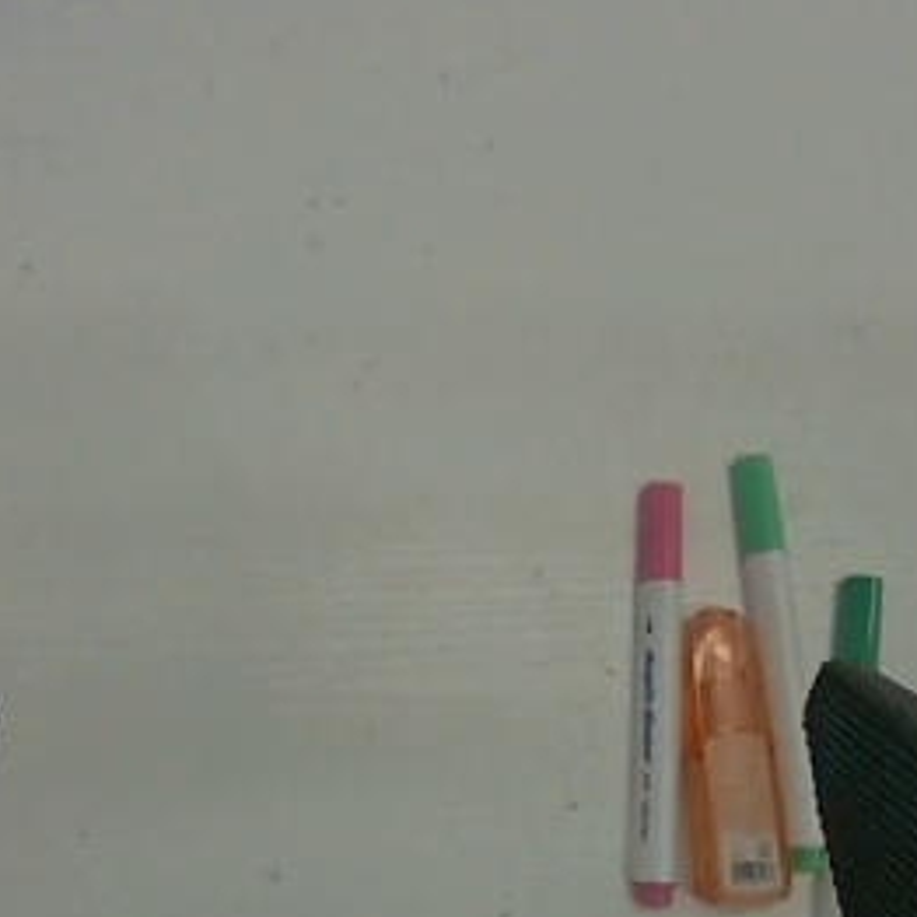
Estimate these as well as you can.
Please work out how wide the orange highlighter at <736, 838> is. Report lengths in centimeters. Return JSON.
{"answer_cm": 2.4}
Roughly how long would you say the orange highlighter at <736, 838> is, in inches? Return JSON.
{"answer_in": 3.4}
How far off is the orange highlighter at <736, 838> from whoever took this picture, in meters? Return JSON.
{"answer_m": 0.381}
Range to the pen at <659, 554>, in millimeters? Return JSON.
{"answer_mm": 402}
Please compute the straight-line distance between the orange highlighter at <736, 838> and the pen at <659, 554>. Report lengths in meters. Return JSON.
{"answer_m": 0.084}
